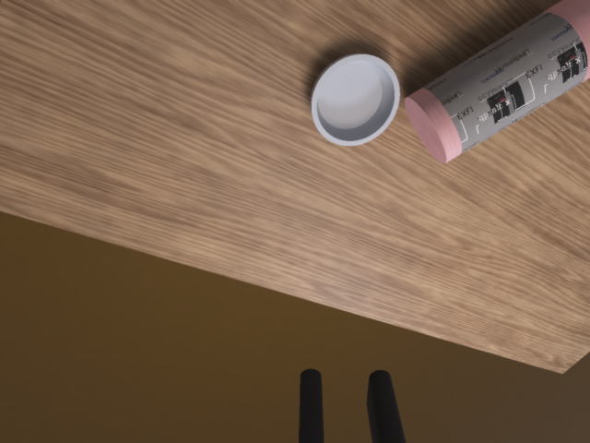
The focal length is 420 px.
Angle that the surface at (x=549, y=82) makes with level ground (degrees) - 1°
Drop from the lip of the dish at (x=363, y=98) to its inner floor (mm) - 17 mm
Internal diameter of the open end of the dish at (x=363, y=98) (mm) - 72 mm
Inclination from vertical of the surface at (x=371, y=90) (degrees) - 90°
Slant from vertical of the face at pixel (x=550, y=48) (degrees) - 50°
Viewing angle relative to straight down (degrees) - 36°
